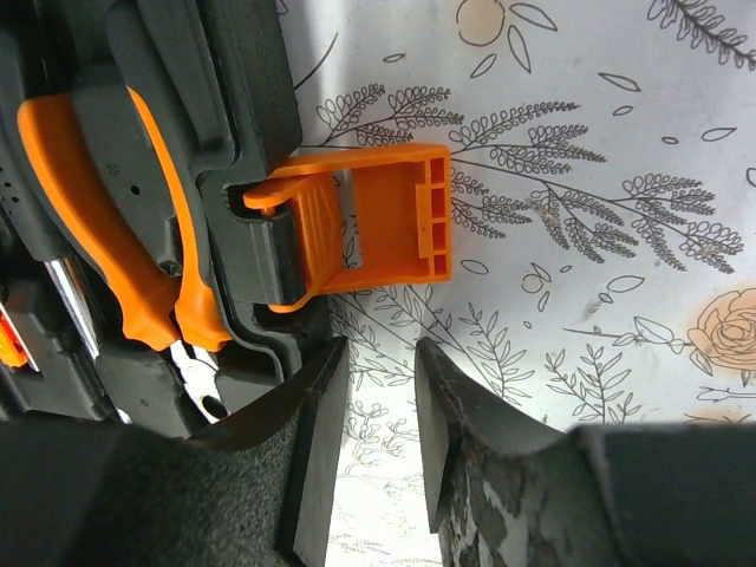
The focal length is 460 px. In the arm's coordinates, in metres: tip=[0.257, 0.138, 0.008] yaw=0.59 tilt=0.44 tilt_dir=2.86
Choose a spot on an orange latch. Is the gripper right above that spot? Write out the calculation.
Orange latch: pixel (399, 182)
Where the gripper would land: (384, 337)
Error right in the picture ≈ 0.005 m
Error up in the picture ≈ 0.054 m
Picture right, in the arm's axes = (cos(yaw), sin(yaw)) = (cos(0.59), sin(0.59)) = (0.831, 0.556)
Picture up, in the arm's axes = (-sin(yaw), cos(yaw)) = (-0.556, 0.831)
Move = error right × picture right + error up × picture up = 0.005 × (0.831, 0.556) + 0.054 × (-0.556, 0.831) = (-0.026, 0.048) m
Target = tip + move = (0.257, 0.138) + (-0.026, 0.048) = (0.231, 0.186) m
Distance to move = √((-0.026)² + 0.048²) = 0.055 m
Lined up (within 0.02 m)? 0.055 ≥ 0.02, so no
